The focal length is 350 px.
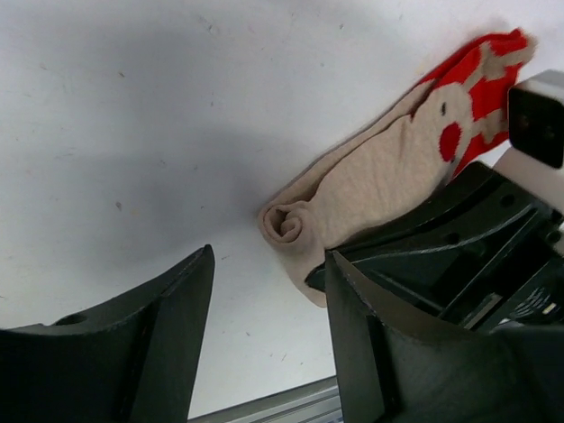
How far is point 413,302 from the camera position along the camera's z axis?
20.1cm

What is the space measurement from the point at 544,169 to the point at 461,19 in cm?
9.6

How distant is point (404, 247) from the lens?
190 mm

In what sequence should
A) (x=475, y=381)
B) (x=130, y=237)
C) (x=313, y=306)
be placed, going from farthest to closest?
(x=313, y=306) → (x=130, y=237) → (x=475, y=381)

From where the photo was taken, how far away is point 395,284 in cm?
19.7

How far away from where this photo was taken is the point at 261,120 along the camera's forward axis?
0.514ft

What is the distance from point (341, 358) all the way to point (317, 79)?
0.387ft

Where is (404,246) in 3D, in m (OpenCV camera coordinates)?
(0.066, 0.019, 0.190)

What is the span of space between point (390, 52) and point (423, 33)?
0.071 ft

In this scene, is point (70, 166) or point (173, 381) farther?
point (70, 166)

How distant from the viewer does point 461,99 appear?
0.20m

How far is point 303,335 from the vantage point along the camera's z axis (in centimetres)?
26.5

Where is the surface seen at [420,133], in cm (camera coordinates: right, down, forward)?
(7.7, -4.4, 19.6)

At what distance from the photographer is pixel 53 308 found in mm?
151

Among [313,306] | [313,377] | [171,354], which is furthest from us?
[313,377]

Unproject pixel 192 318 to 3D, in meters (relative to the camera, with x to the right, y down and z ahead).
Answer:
(-0.029, 0.035, 0.115)

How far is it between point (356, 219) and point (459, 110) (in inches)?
3.39

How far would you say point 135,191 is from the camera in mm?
144

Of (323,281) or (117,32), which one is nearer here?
(117,32)

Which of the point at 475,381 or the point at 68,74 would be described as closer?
the point at 475,381

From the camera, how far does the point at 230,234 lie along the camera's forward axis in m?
0.18

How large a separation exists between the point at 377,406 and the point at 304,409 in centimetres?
29.8

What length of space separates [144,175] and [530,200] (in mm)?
181
